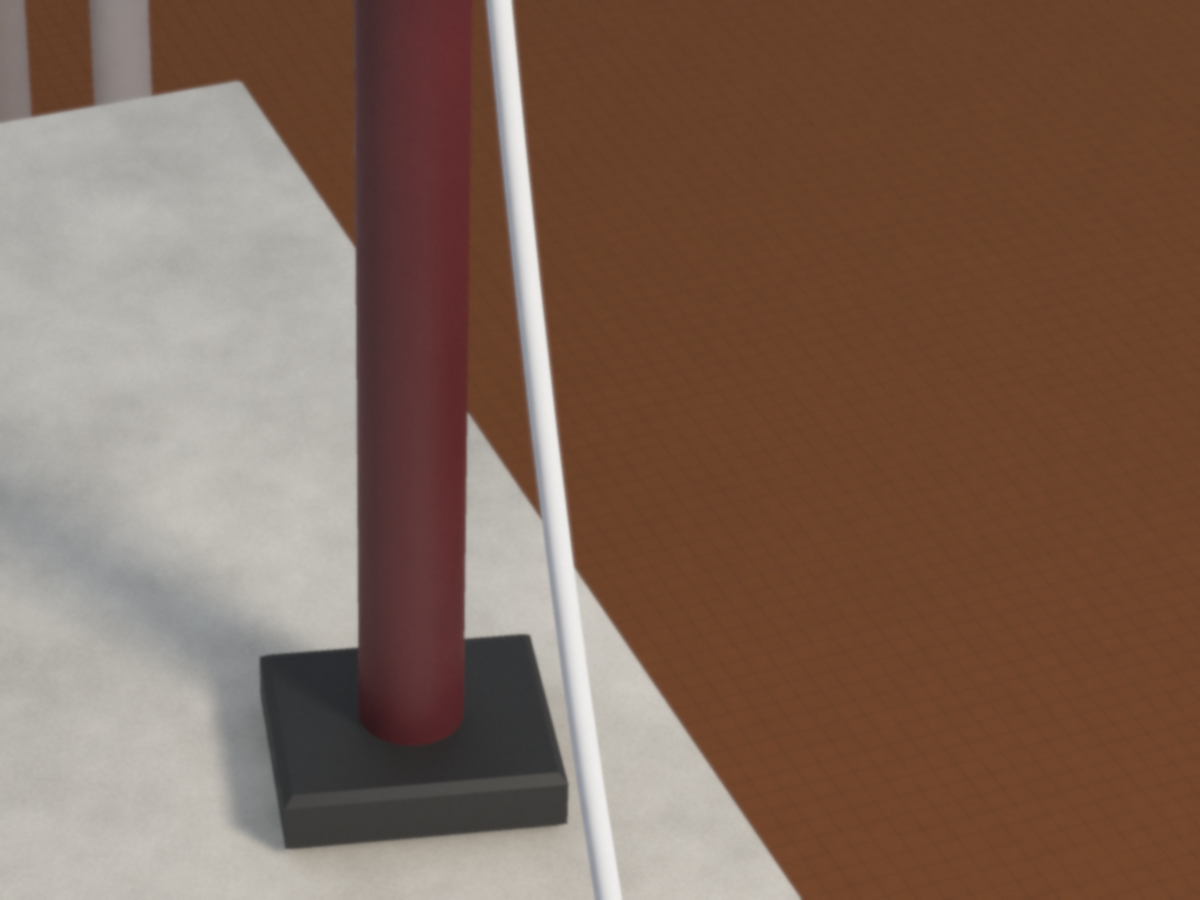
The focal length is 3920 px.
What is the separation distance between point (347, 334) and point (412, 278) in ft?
0.75

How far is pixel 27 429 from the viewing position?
0.97 meters

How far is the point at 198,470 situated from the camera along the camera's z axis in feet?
3.14

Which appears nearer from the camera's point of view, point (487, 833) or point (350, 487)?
point (487, 833)

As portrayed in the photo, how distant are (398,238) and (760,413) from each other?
1541 millimetres

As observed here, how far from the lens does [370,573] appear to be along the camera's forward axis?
2.708 feet

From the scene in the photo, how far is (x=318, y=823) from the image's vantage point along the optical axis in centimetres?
83.6

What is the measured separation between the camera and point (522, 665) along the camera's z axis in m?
0.87

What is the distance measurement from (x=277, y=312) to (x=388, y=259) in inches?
9.48

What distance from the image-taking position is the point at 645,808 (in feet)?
2.81

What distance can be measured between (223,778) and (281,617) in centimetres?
5.9

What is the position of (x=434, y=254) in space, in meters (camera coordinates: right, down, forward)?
(-0.033, -0.039, 0.777)

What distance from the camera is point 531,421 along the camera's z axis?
62.5cm

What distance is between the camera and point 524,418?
229.7 centimetres

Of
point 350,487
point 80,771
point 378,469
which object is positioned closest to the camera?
point 378,469

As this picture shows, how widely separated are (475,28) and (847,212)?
334mm

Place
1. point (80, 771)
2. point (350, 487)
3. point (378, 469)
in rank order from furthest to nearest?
point (350, 487) → point (80, 771) → point (378, 469)

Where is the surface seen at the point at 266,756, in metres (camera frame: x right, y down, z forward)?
(-0.074, 0.068, 0.867)

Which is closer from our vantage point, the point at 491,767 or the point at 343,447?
the point at 491,767

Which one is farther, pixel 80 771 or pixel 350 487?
pixel 350 487

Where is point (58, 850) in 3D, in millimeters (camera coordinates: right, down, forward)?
(-116, 86, 839)

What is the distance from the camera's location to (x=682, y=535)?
2.21 metres

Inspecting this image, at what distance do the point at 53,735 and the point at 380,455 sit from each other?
11.8cm
